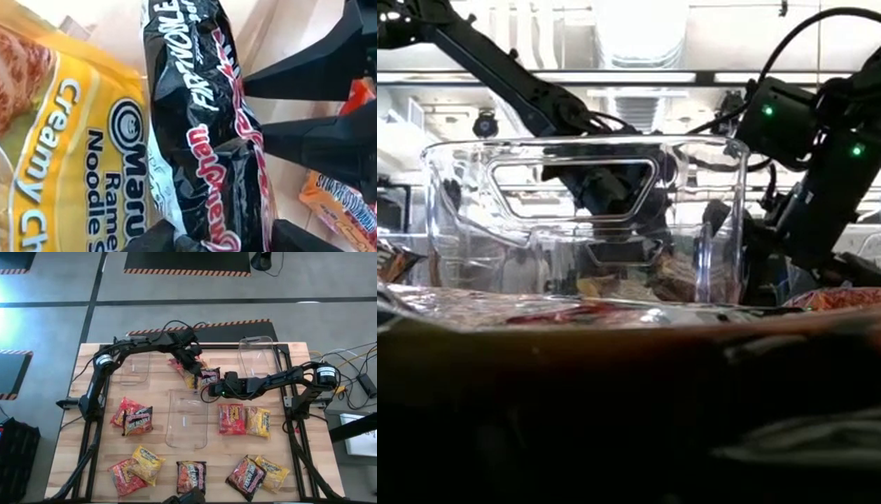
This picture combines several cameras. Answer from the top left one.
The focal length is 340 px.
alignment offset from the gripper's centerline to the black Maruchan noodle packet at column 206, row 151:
Left 0.6 cm and up 2.8 cm.
